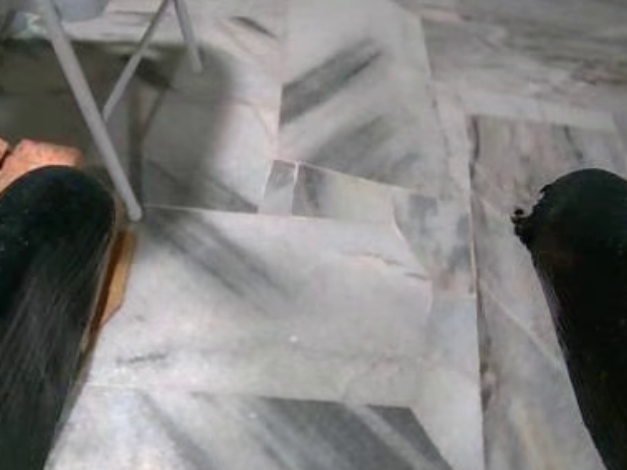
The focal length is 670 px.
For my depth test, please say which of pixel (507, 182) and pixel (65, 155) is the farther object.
Pixel (507, 182)
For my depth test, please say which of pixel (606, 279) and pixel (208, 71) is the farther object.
Pixel (208, 71)
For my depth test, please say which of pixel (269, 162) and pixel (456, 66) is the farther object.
Pixel (456, 66)
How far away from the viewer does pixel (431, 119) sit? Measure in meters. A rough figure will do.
1.3 m
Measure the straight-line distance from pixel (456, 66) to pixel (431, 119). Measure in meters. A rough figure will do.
0.2 m
